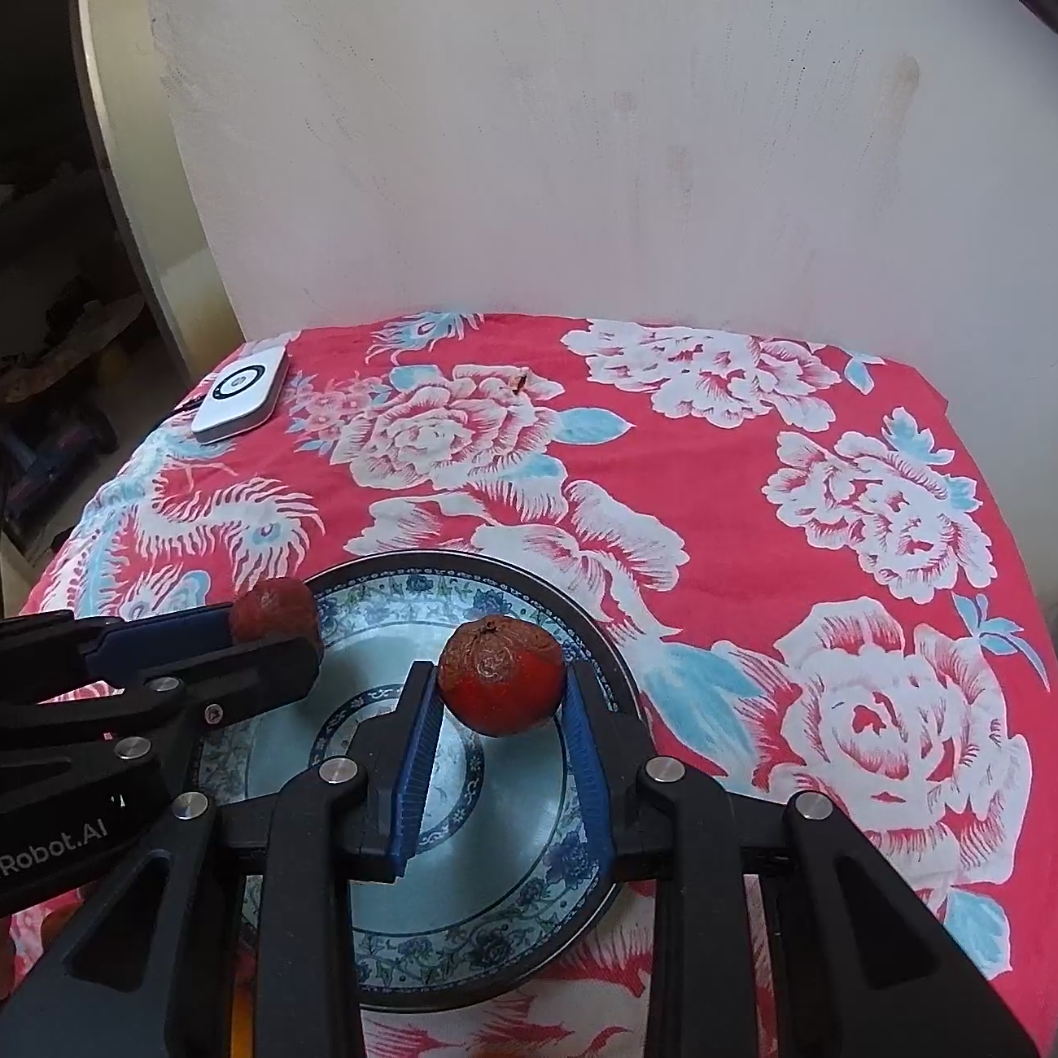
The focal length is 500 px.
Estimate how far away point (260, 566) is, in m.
0.205
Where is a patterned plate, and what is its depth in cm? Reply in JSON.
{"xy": [501, 887], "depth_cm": 11.1}
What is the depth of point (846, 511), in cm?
18.4
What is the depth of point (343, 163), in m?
0.255
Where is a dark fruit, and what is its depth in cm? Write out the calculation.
Location: (501, 674)
Edges: (438, 664), (563, 689)
Size in pixels = sqrt((563 - 438)^2 + (689 - 664)^2) = 127 px
Actual size ≈ 2.9 cm
Depth = focal length * actual size / size in pixels = 500 * 2.9 / 127 = 11.4 cm
